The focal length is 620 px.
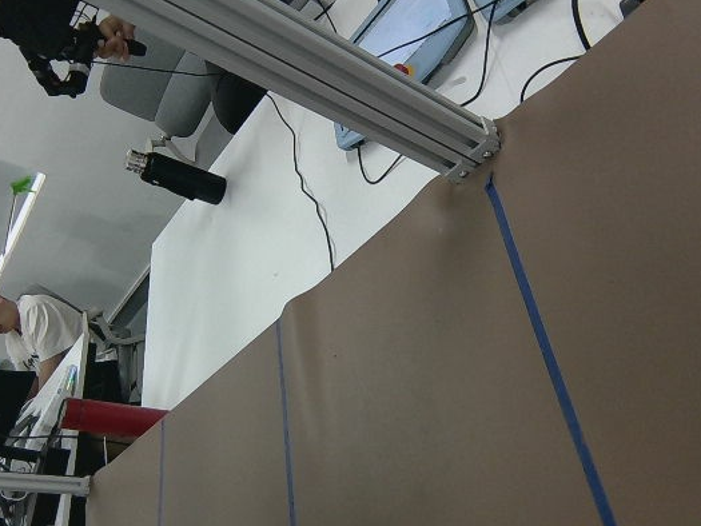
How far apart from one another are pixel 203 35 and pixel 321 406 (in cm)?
45.5

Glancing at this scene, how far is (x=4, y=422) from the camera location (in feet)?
6.70

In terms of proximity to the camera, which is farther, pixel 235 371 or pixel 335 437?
pixel 235 371

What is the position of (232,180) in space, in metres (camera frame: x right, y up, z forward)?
(-0.274, 0.191, 1.440)

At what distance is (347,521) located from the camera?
65.8 centimetres

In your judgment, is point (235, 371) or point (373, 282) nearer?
point (373, 282)

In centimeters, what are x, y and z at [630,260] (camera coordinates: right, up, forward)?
(21.6, 0.2, 47.6)

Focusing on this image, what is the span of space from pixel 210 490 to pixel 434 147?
0.63 m

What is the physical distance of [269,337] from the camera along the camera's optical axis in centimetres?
89.6

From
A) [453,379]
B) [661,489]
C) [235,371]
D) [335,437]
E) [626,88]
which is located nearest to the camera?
[661,489]

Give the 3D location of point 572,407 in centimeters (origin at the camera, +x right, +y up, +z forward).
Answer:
(17.4, -11.4, 48.3)

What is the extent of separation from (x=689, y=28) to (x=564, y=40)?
0.25 m

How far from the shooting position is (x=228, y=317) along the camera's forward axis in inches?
49.98

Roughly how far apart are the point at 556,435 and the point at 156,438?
33.47 inches

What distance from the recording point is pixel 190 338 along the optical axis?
1399 millimetres

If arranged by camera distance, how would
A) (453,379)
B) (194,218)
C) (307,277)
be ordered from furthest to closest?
(194,218) > (307,277) > (453,379)

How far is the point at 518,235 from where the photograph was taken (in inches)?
22.49

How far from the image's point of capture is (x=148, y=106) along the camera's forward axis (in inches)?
102.28

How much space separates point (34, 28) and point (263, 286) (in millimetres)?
625

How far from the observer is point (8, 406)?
2.02 m

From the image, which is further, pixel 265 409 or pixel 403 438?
pixel 265 409

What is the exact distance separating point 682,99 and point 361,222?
555mm

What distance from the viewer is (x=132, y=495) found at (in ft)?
3.79
